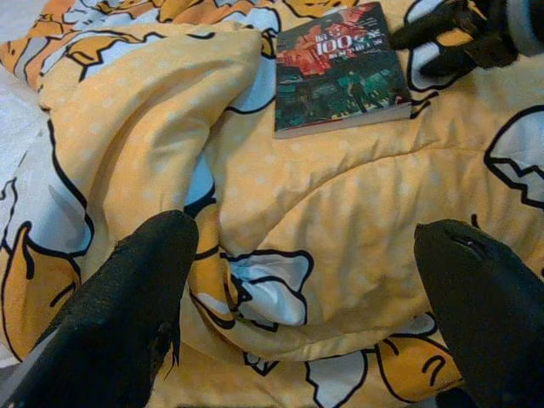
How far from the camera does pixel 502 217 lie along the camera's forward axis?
34.0cm

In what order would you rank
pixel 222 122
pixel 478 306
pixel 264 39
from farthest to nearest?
1. pixel 264 39
2. pixel 222 122
3. pixel 478 306

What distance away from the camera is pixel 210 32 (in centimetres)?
39.1

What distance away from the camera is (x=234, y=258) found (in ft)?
1.156

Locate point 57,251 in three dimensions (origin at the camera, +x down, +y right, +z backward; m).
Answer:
(0.042, -0.206, -0.326)

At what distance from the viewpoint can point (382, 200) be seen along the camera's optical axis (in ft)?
1.094

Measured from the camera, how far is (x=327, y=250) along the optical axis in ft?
1.125

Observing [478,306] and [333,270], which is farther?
[333,270]

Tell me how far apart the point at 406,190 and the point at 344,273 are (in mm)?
102

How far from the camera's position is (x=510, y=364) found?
0.209ft

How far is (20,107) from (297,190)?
1.717ft

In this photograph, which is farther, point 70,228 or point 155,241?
point 70,228

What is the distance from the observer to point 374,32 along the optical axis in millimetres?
411

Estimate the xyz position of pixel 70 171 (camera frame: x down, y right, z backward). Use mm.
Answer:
(-31, -183, -308)

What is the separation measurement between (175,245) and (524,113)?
1.223ft

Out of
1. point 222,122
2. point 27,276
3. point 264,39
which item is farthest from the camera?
point 264,39

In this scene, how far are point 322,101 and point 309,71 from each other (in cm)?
6.0

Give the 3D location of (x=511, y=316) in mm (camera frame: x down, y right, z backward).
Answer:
(20, 43, -64)

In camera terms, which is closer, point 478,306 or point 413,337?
point 478,306

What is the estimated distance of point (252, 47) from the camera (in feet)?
1.328

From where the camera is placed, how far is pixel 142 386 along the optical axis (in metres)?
0.068

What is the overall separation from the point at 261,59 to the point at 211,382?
0.421 metres

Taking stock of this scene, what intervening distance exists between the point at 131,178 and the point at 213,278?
116 millimetres
